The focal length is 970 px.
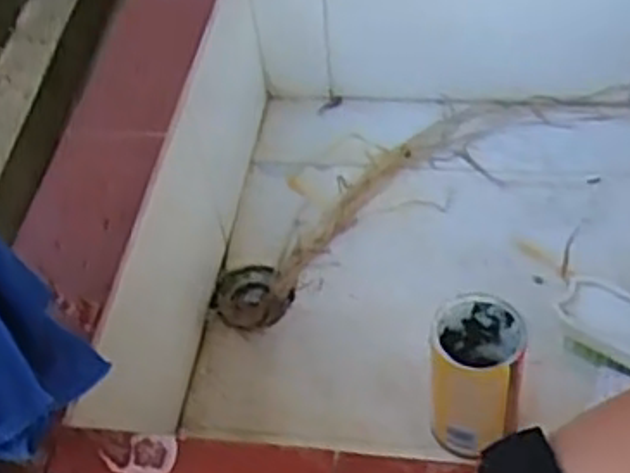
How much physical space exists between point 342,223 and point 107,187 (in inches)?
10.14

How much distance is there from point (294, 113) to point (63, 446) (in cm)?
48.4

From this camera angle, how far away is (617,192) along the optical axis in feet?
2.881

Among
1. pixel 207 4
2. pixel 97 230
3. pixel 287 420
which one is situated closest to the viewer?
pixel 97 230

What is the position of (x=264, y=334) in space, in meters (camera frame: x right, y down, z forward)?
(-0.041, 0.080, 0.794)

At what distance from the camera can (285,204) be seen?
35.06 inches

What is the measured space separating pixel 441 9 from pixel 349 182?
179 mm

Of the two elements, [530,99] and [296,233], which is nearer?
[296,233]

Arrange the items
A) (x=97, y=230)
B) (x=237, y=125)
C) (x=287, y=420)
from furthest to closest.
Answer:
(x=237, y=125)
(x=287, y=420)
(x=97, y=230)

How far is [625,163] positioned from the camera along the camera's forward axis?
89.7 centimetres

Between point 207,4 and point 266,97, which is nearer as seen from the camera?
point 207,4

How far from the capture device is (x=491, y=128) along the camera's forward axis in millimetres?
934

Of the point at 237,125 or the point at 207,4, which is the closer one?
the point at 207,4

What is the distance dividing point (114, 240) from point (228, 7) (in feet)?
1.044

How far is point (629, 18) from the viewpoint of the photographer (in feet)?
2.864

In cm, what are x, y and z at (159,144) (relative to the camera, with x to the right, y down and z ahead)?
(-11.2, -6.7, 70.2)

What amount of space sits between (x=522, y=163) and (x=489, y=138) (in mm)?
42

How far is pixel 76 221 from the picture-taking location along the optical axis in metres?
0.658

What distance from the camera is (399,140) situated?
0.954 metres

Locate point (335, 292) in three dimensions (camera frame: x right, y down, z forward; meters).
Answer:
(0.018, 0.048, 0.826)

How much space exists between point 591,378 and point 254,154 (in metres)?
0.375

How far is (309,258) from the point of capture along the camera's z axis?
33.16 inches

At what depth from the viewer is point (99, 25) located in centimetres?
208.3
